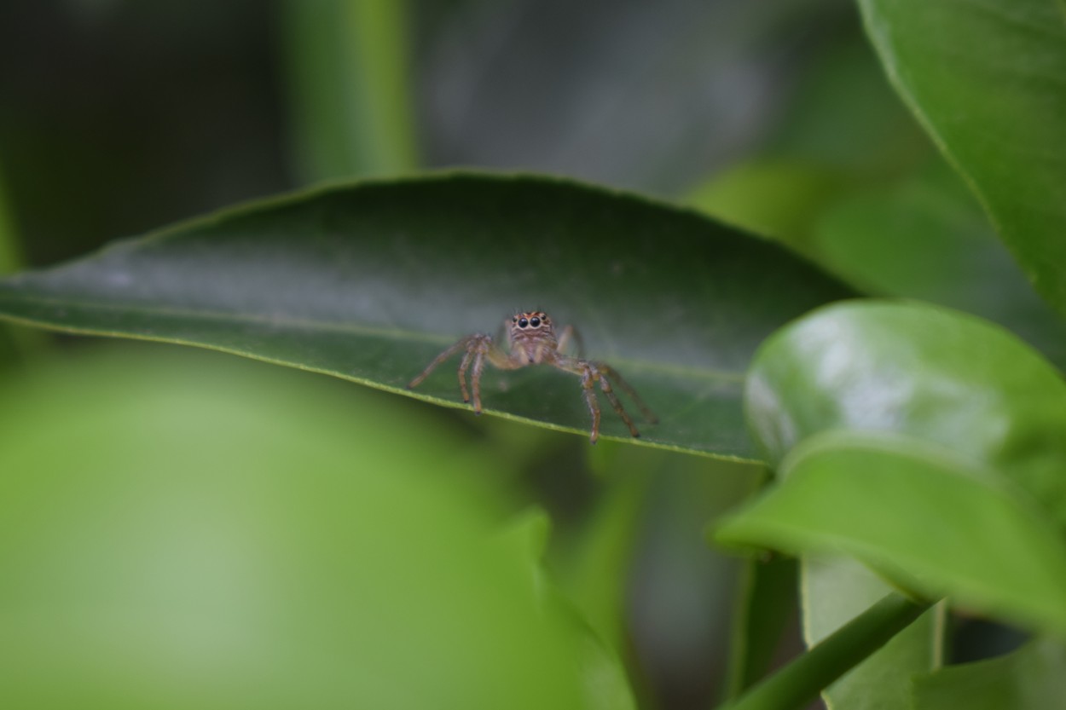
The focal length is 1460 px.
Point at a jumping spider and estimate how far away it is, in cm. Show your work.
Position in the image: (537, 352)
Edge pixels: (452, 345), (655, 416)
Span in the image = sqrt((655 - 452)^2 + (416 - 345)^2) = 215 px
True span: about 1.3 cm
Distance from the camera = focal length * true span / span in the image = 1460 * 1.3 / 215 = 8.8 cm
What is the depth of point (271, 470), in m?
0.046
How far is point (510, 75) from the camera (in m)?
0.116
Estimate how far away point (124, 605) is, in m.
0.045
